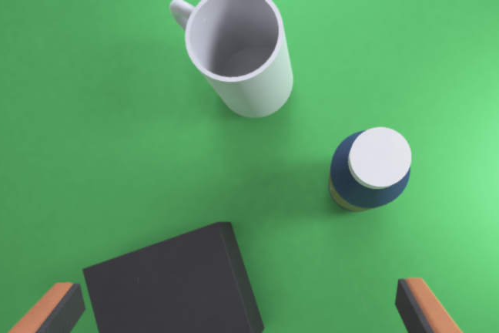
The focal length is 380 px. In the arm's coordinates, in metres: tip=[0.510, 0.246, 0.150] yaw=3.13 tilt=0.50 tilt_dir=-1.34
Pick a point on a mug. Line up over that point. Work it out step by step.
Mug: at (239, 52)
Going straight down, the gripper lands at: (289, 251)
Error right in the image ≈ -0.042 m
Error up in the image ≈ 0.176 m
Image right, in the arm's axes = (cos(yaw), sin(yaw)) = (cos(3.13), sin(3.13)) = (-1.000, 0.012)
Image up, in the arm's axes = (-sin(yaw), cos(yaw)) = (-0.012, -1.000)
Move = error right · image right + error up · image up = -0.042 · (-1.000, 0.012) + 0.176 · (-0.012, -1.000) = (0.040, -0.177) m
Goal = tip + move = (0.510, 0.246) + (0.040, -0.177) = (0.550, 0.069) m
Distance to move = √(0.040² + (-0.177)²) = 0.181 m
Lined up already (within 0.02 m)? 0.181 ≥ 0.02, so no
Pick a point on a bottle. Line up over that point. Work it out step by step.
Bottle: at (370, 168)
Going straight down, the gripper lands at: (289, 251)
Error right in the image ≈ 0.052 m
Error up in the image ≈ 0.050 m
Image right, in the arm's axes = (cos(yaw), sin(yaw)) = (cos(3.13), sin(3.13)) = (-1.000, 0.012)
Image up, in the arm's axes = (-sin(yaw), cos(yaw)) = (-0.012, -1.000)
Move = error right · image right + error up · image up = 0.052 · (-1.000, 0.012) + 0.050 · (-0.012, -1.000) = (-0.053, -0.049) m
Goal = tip + move = (0.510, 0.246) + (-0.053, -0.049) = (0.457, 0.197) m
Distance to move = √((-0.053)² + (-0.049)²) = 0.072 m
Lined up already (within 0.02 m)? 0.072 ≥ 0.02, so no
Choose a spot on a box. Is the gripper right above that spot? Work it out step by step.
Box: at (175, 301)
Going straight down, the gripper lands at: (289, 251)
Error right in the image ≈ -0.083 m
Error up in the image ≈ -0.034 m
Image right, in the arm's axes = (cos(yaw), sin(yaw)) = (cos(3.13), sin(3.13)) = (-1.000, 0.012)
Image up, in the arm's axes = (-sin(yaw), cos(yaw)) = (-0.012, -1.000)
Move = error right · image right + error up · image up = -0.083 · (-1.000, 0.012) + (-0.034) · (-0.012, -1.000) = (0.083, 0.033) m
Goal = tip + move = (0.510, 0.246) + (0.083, 0.033) = (0.593, 0.279) m
Distance to move = √(0.083² + 0.033²) = 0.089 m
Lined up (within 0.02 m)? 0.089 ≥ 0.02, so no
